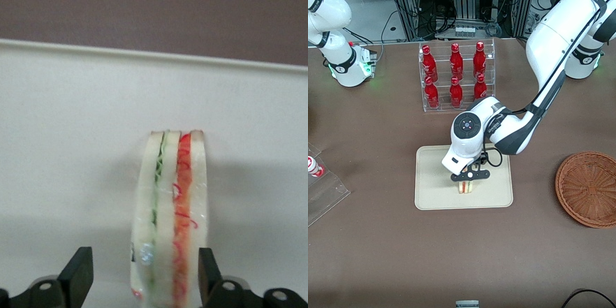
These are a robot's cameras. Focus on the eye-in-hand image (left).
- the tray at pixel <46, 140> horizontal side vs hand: Left.
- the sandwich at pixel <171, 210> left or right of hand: Right.
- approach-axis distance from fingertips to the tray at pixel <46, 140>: 8.7cm.
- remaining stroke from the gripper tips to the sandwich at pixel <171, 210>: 2.0cm.
